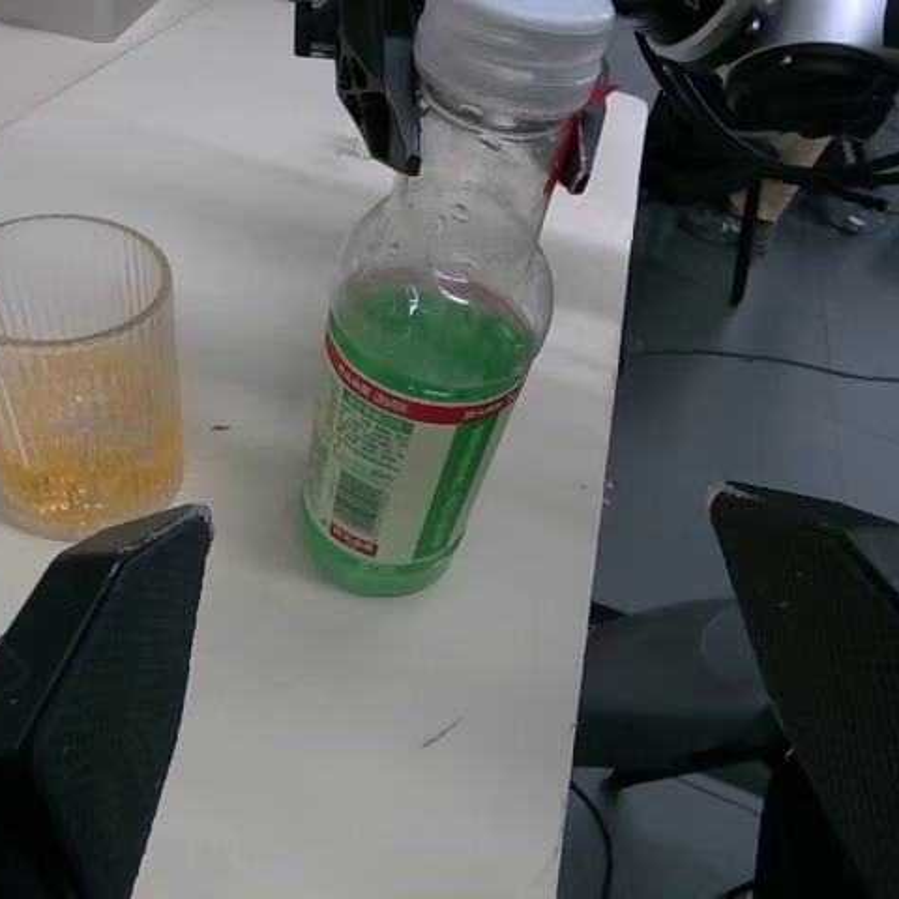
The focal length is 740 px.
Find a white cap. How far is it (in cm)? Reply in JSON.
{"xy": [512, 57], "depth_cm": 14.3}
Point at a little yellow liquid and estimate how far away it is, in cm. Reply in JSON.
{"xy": [437, 347], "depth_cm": 18.9}
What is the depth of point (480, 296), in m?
0.187
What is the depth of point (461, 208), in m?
0.173
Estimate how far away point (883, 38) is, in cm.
28.7
